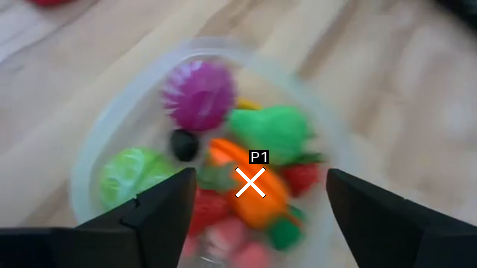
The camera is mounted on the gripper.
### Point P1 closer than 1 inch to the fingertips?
No.

